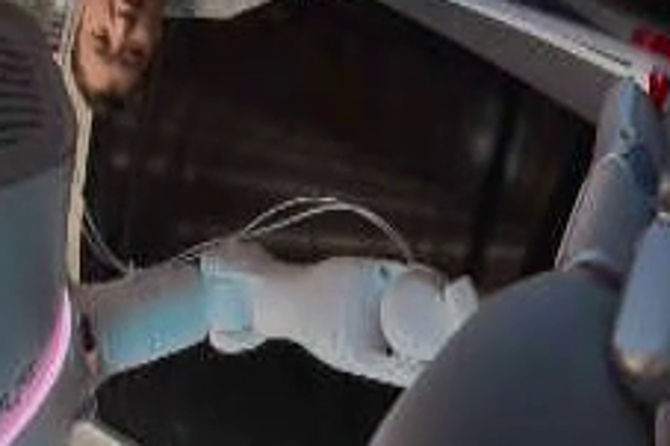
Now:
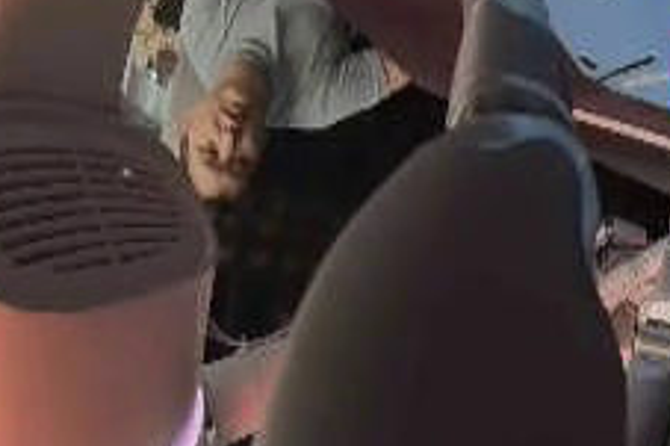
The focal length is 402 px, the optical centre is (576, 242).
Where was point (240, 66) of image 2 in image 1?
out of view
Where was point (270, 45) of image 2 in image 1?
out of view
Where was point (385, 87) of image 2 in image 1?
out of view
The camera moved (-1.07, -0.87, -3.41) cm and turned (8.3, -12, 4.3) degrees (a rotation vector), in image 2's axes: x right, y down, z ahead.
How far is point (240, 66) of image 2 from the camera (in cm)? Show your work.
In image 1: out of view, so can't triangulate
Estimated depth ≈ 63.3 cm
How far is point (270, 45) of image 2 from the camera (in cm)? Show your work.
In image 1: out of view, so can't triangulate
Estimated depth ≈ 67.7 cm
